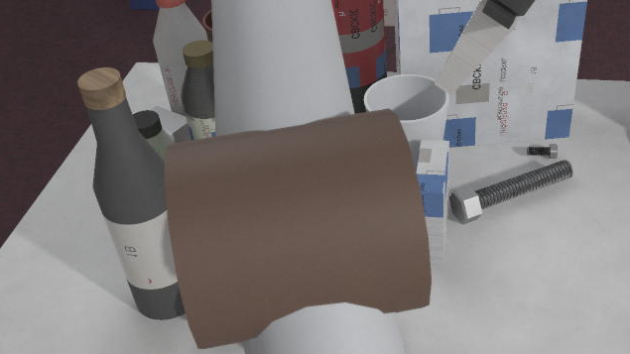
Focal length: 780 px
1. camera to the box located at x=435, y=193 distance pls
653 mm
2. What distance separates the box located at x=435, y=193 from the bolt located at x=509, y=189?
125 mm
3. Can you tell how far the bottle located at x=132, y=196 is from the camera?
603 mm
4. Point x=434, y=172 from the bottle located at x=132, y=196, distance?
253 mm
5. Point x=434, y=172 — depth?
673 mm
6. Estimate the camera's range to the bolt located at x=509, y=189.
744 mm
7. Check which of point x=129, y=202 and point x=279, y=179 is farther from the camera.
Point x=129, y=202
